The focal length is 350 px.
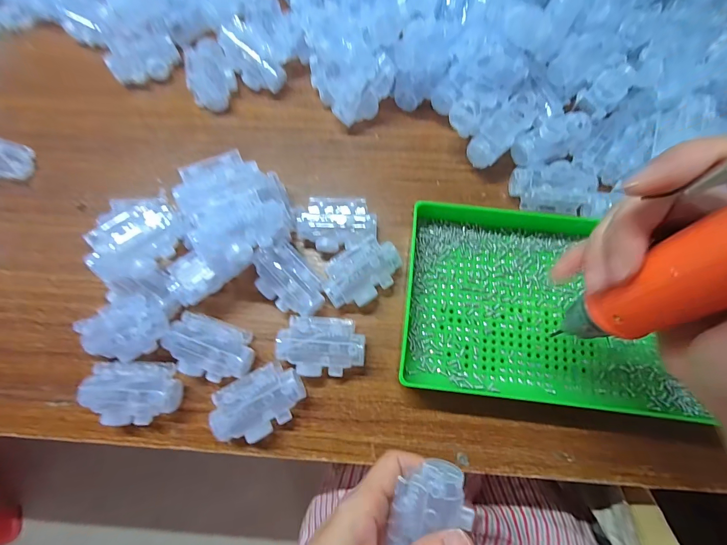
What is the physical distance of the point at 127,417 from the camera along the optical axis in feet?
0.86

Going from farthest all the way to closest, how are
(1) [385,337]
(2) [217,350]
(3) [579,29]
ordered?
(3) [579,29] > (1) [385,337] > (2) [217,350]

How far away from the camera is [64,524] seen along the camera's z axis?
89.2cm

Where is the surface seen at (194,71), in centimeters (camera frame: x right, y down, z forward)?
(-16.9, -20.1, 34.7)

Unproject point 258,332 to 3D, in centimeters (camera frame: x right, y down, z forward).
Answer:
(-9.1, 5.2, 30.1)

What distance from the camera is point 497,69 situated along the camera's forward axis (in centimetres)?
31.0

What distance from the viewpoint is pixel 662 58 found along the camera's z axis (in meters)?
0.30

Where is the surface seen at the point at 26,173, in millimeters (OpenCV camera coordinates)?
(-332, -98, 342)

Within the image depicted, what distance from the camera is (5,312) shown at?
299 mm

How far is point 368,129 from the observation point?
1.165ft

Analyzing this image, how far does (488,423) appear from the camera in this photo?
0.28 meters

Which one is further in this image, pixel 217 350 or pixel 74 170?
pixel 74 170

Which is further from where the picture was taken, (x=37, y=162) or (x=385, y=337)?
(x=37, y=162)

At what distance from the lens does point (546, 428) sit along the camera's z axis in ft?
0.90

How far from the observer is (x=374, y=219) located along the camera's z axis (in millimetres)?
298

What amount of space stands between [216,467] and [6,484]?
43.6 cm

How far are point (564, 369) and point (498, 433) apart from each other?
0.241ft

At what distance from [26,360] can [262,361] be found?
0.20 m

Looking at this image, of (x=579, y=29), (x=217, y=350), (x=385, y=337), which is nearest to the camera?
(x=217, y=350)

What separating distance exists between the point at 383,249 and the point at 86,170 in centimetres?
31.5

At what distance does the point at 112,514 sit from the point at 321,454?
1.02 metres

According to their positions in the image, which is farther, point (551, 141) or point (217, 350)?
point (551, 141)

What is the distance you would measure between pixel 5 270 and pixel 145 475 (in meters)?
0.86
